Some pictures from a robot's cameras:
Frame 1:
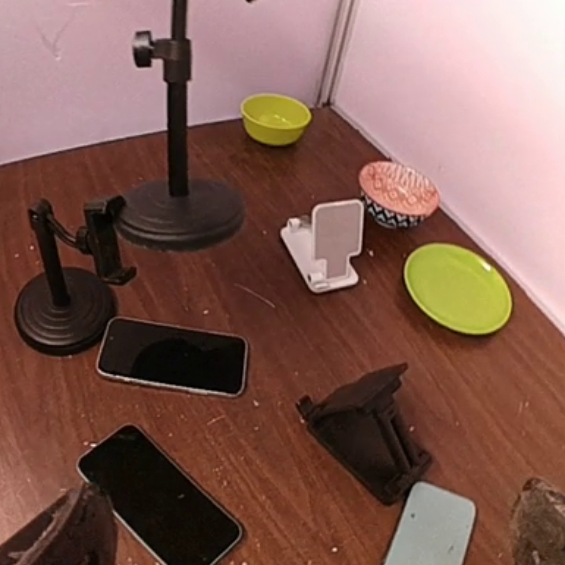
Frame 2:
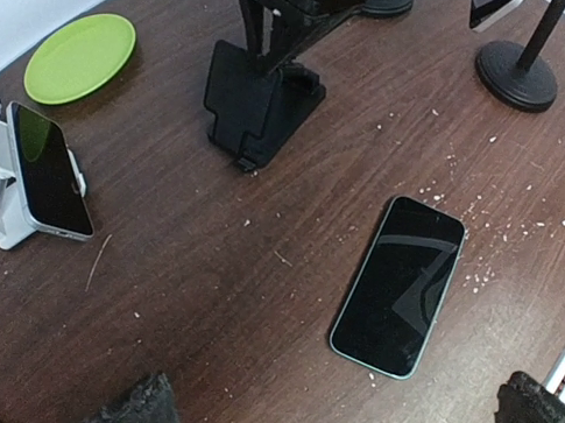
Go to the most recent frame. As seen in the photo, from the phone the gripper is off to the left.
